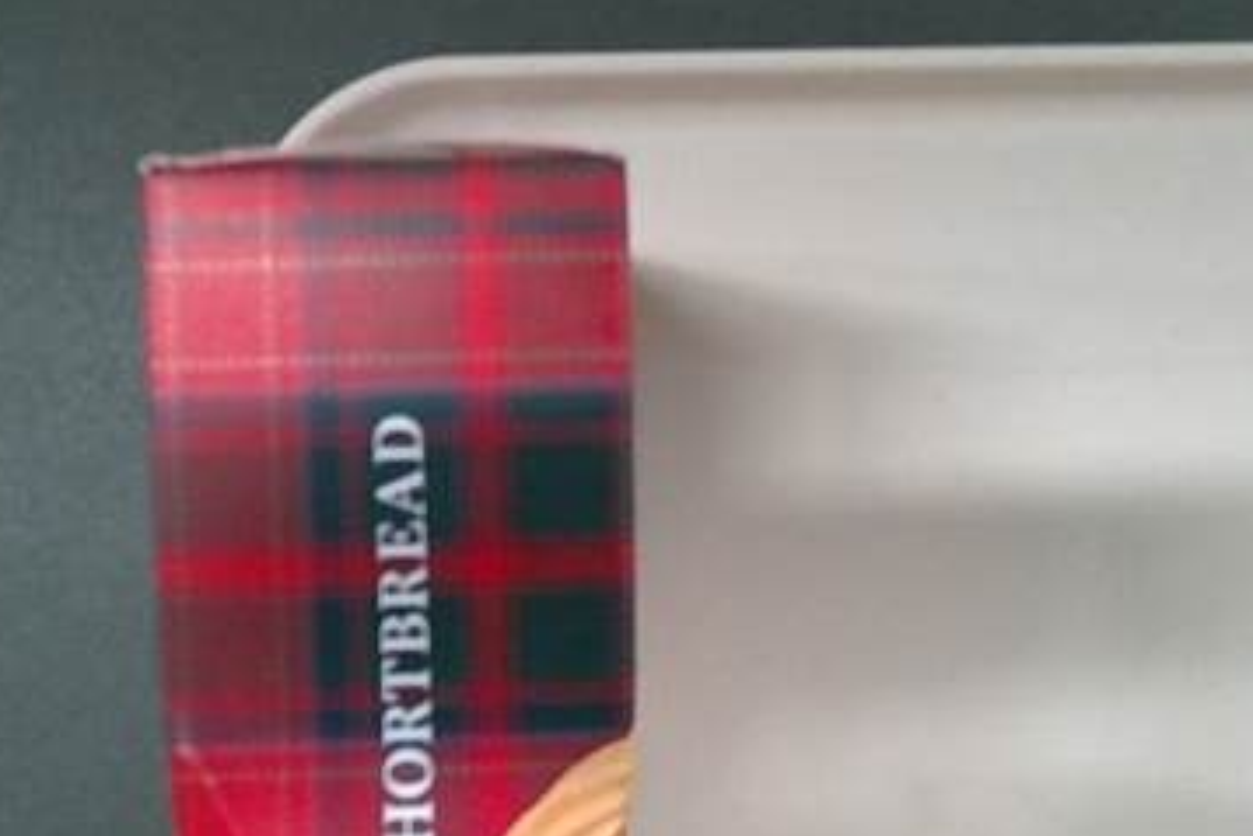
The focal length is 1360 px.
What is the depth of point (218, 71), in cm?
21.1
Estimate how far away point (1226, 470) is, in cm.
21.9
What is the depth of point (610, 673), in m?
0.111
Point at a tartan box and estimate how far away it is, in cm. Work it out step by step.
Pixel: (390, 327)
Edges: (166, 714), (628, 704)
Size in the image = sqrt((628 - 166)^2 + (714 - 704)^2) = 462 px
Actual size ≈ 3.7 cm
Depth = focal length * actual size / size in the image = 1360 * 3.7 / 462 = 10.9 cm
